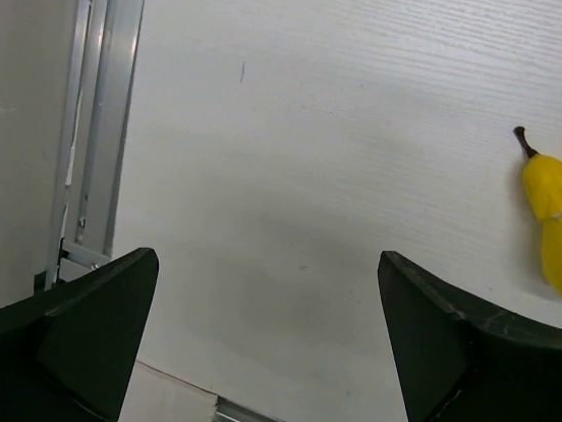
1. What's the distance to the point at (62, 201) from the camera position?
The camera is 36.1 centimetres from the point at (62, 201).
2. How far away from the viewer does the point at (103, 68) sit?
About 31.4 centimetres.
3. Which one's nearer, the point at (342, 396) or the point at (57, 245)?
It's the point at (342, 396).
